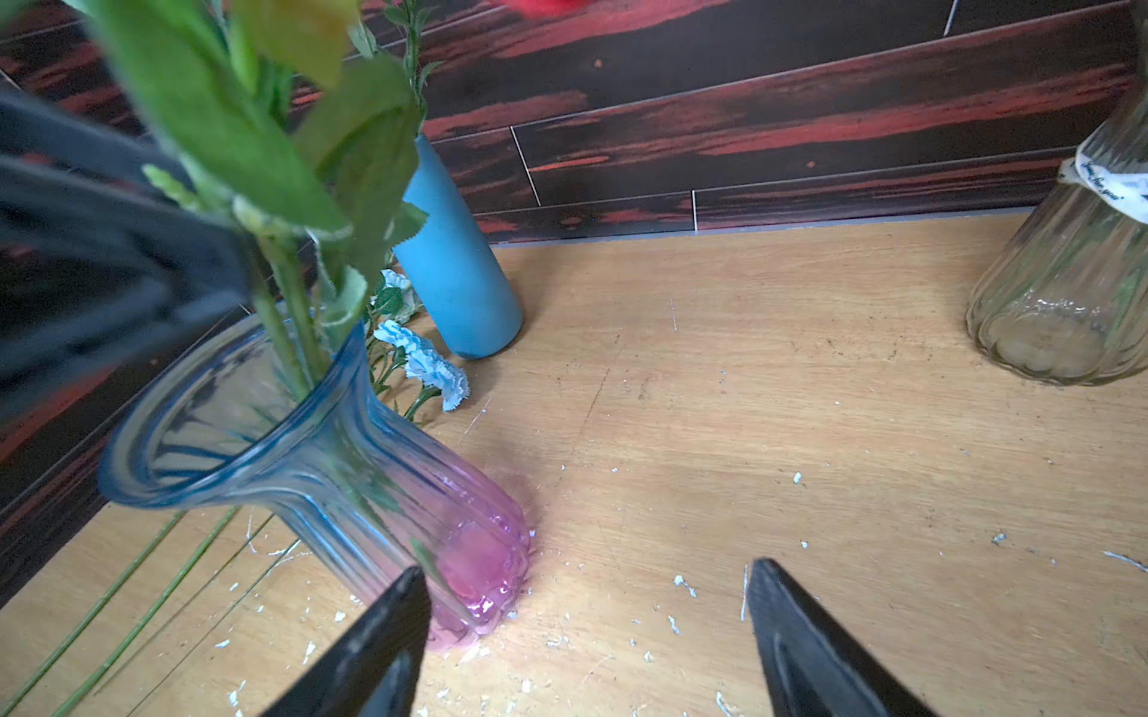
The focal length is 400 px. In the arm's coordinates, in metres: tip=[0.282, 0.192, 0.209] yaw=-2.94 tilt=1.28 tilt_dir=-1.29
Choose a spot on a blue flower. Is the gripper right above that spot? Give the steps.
Blue flower: at (428, 367)
Spot straight below the gripper: (672, 713)
Offset right in the picture ~ -0.198 m
Offset up in the picture ~ 0.247 m
Picture right, in the arm's axes = (cos(yaw), sin(yaw)) = (cos(-2.94), sin(-2.94)) = (-0.980, -0.200)
Picture up, in the arm's axes = (-sin(yaw), cos(yaw)) = (0.200, -0.980)
Move = offset right * picture right + offset up * picture up = -0.198 * (-0.980, -0.200) + 0.247 * (0.200, -0.980) = (0.243, -0.202) m
Goal = tip + move = (0.282, 0.192) + (0.243, -0.202) = (0.525, -0.010) m
Distance to move = sqrt(0.243**2 + (-0.202)**2) = 0.316 m
Lined up (within 0.02 m)? 0.316 >= 0.02, so no
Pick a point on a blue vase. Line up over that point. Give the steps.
Blue vase: at (448, 260)
Spot straight below the gripper: (672, 713)
Offset right in the picture ~ -0.160 m
Offset up in the picture ~ 0.315 m
Picture right, in the arm's axes = (cos(yaw), sin(yaw)) = (cos(-2.94), sin(-2.94)) = (-0.980, -0.200)
Picture up, in the arm's axes = (-sin(yaw), cos(yaw)) = (0.200, -0.980)
Move = offset right * picture right + offset up * picture up = -0.160 * (-0.980, -0.200) + 0.315 * (0.200, -0.980) = (0.220, -0.277) m
Goal = tip + move = (0.282, 0.192) + (0.220, -0.277) = (0.502, -0.085) m
Distance to move = sqrt(0.220**2 + (-0.277)**2) = 0.354 m
Already lined up (within 0.02 m)? 0.354 >= 0.02, so no
